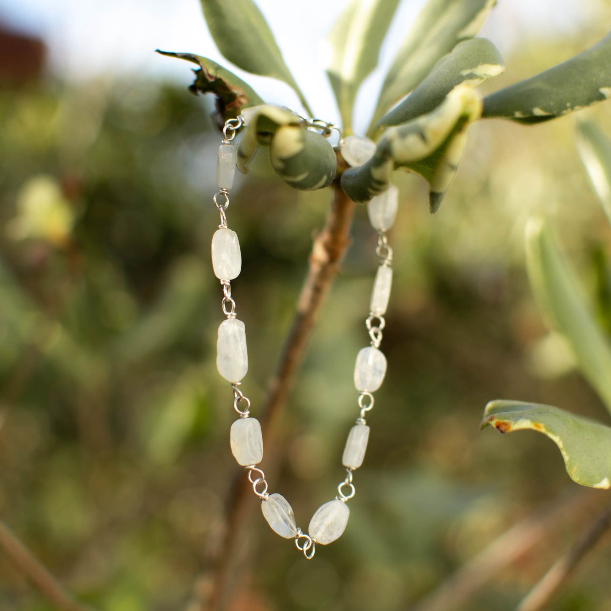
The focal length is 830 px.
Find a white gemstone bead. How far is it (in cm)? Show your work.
Location: (232, 350)
Opposite edges: (231, 318), (232, 382)
Apparent size = sqrt((232 - 231)^2 + (382 - 318)^2) = 64 px
Real size: about 1.2 cm
Distance = focal length * real size / apparent size = 830 * 1.2 / 64 = 15.6 cm
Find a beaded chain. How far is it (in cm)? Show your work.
Location: (239, 360)
Opposite edges: (242, 119), (312, 555)
Apparent size = sqrt((312 - 242)^2 + (555 - 119)^2) = 442 px
Real size: about 8.4 cm
Distance = focal length * real size / apparent size = 830 * 8.4 / 442 = 15.8 cm
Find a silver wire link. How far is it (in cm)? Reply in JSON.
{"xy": [222, 206], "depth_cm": 14.8}
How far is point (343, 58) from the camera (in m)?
0.16
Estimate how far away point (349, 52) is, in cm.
16.3
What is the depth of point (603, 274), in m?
0.20
